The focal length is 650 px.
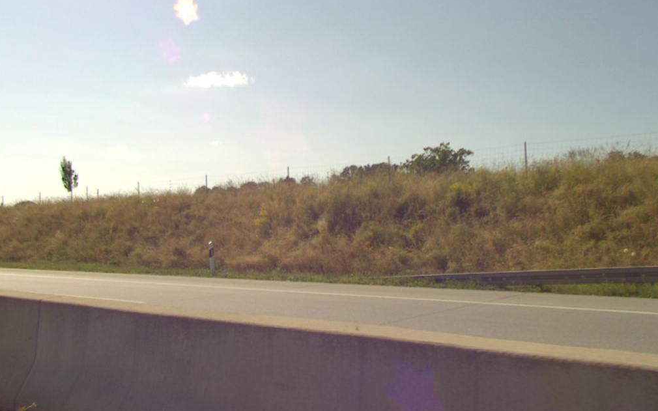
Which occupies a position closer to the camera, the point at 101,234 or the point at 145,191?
the point at 101,234

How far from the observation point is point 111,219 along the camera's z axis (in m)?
33.6

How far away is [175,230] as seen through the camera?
29.9 meters

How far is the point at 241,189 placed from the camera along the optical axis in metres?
31.0

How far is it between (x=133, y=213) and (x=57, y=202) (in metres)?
9.53

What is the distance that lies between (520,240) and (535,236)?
491 millimetres

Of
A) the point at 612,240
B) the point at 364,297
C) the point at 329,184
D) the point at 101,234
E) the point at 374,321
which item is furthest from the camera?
the point at 101,234

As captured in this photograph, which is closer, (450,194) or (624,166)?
(624,166)

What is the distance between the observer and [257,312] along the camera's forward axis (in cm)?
1074

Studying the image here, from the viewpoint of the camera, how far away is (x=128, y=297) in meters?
13.4

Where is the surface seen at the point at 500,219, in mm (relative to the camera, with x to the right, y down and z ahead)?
(5329, 457, 21082)

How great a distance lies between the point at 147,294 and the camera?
14259 millimetres

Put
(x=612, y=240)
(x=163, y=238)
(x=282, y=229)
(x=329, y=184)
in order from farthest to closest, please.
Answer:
1. (x=163, y=238)
2. (x=329, y=184)
3. (x=282, y=229)
4. (x=612, y=240)

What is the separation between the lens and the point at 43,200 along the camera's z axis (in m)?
42.9

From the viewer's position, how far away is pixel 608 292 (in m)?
13.5

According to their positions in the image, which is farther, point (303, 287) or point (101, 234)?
point (101, 234)

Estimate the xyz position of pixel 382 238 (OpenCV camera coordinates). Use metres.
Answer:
(1.76, 1.10, 22.43)

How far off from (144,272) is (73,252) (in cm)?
1138

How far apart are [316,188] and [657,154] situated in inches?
513

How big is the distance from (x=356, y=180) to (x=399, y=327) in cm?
1827

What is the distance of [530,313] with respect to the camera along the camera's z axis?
34.8 ft

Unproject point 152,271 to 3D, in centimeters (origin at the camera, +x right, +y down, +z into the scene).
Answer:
(-635, 227, 2270)

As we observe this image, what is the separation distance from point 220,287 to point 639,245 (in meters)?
11.0
